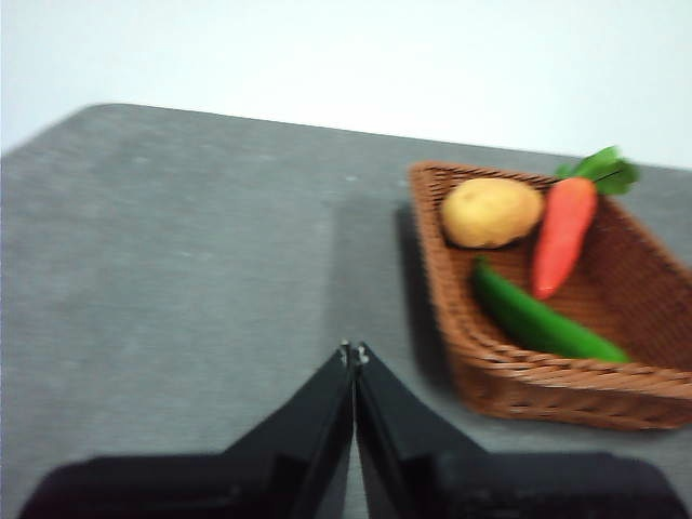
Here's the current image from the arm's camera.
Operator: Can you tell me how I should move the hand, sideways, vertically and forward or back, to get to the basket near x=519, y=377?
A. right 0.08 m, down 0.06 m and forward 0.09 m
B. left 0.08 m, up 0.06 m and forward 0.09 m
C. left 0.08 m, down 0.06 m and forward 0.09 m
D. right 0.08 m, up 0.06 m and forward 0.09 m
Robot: A
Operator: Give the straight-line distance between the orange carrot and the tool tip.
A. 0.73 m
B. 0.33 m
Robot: B
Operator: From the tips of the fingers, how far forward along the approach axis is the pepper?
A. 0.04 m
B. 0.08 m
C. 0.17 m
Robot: C
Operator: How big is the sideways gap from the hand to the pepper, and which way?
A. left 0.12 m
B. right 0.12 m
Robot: B
